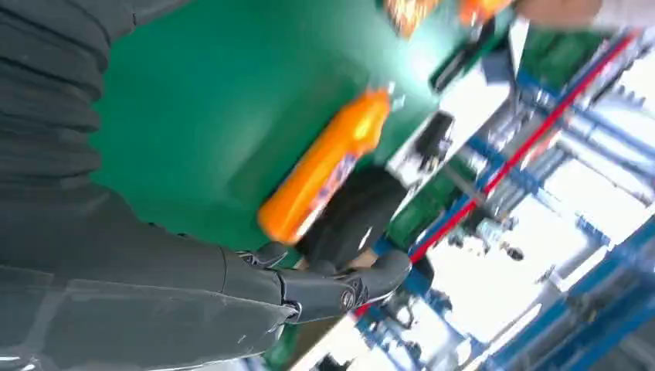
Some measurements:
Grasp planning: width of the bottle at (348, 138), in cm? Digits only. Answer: 7.1
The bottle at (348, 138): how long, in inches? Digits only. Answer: 11.2
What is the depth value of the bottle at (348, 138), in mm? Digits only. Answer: 483
